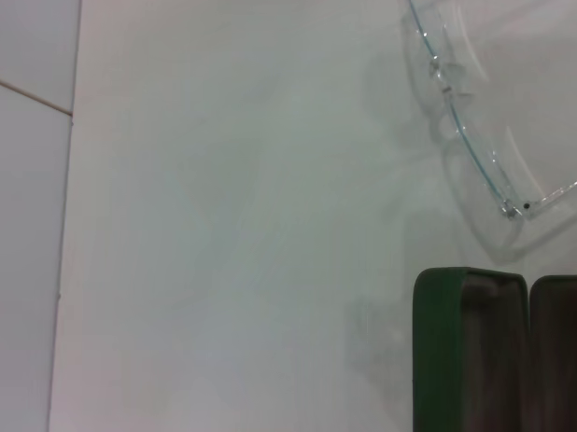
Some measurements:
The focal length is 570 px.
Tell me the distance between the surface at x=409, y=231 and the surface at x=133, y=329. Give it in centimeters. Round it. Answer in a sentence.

The Euclidean distance from the surface at x=409, y=231 to the surface at x=133, y=329 measures 20 cm.

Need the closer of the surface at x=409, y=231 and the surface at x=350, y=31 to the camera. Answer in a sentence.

Of the surface at x=409, y=231 and the surface at x=350, y=31, the lower depth value goes to the surface at x=409, y=231.

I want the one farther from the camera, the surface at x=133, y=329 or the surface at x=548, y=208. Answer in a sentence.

Looking at the surface at x=133, y=329 and the surface at x=548, y=208, the one further back is the surface at x=133, y=329.

